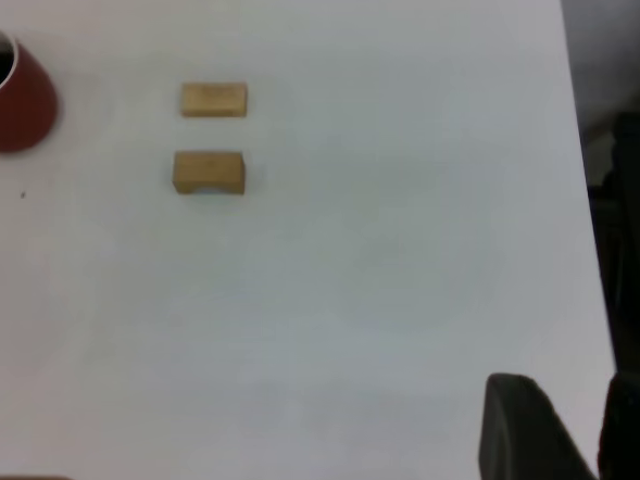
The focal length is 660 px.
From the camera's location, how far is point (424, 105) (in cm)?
64.0

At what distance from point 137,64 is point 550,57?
1.334 ft

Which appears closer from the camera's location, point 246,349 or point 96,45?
point 246,349

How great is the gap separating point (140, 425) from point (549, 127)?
0.453m

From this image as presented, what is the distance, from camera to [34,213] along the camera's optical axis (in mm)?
594

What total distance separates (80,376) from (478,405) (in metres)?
0.325

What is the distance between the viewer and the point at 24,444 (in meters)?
0.523

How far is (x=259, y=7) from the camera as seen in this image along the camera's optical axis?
26.65 inches

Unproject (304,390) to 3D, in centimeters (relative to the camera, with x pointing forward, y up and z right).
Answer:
(54.2, -12.3, -1.2)

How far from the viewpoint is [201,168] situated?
1.907 feet

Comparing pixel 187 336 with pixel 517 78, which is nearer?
pixel 187 336

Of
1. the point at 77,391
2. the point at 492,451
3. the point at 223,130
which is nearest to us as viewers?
the point at 492,451

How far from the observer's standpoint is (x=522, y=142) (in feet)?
2.061

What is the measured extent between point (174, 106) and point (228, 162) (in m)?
0.099

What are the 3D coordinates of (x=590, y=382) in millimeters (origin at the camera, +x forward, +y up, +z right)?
(548, -116, 220)

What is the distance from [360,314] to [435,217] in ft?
0.374

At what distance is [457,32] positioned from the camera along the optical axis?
0.671 m

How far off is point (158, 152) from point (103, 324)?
0.168 m

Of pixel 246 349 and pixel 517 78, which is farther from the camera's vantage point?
pixel 517 78

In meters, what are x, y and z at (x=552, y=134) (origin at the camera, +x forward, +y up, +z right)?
(0.631, 0.100, 0.218)

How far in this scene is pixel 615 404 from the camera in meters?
0.124

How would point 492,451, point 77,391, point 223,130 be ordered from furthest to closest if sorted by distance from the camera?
1. point 223,130
2. point 77,391
3. point 492,451

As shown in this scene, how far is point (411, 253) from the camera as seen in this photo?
1.925ft
